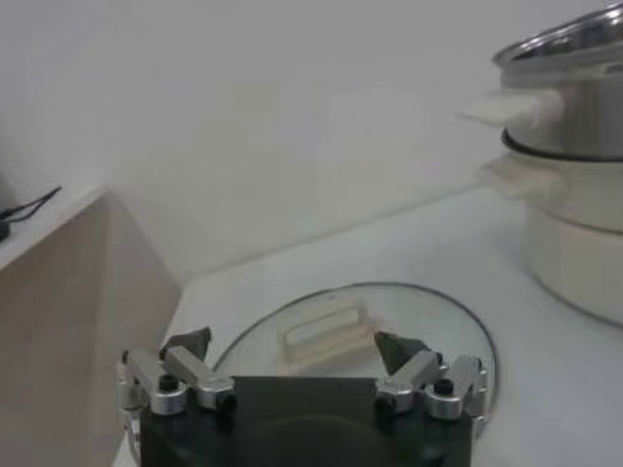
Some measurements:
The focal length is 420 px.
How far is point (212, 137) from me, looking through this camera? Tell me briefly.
Point (212, 137) sits 63.5 cm from the camera.
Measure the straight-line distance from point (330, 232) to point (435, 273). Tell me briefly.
The direct distance between point (330, 232) and point (435, 273) works out to 23.2 cm.
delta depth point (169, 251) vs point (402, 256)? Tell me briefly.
In this image, point (169, 251) is behind point (402, 256) by roughly 13.2 cm.
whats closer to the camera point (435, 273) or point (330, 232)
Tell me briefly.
Of the two, point (435, 273) and point (330, 232), the one nearest the camera is point (435, 273).
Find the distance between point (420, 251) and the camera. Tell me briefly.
Point (420, 251) sits 55.9 cm from the camera.
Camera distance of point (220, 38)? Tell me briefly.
Point (220, 38) lies at roughly 58.7 cm from the camera.
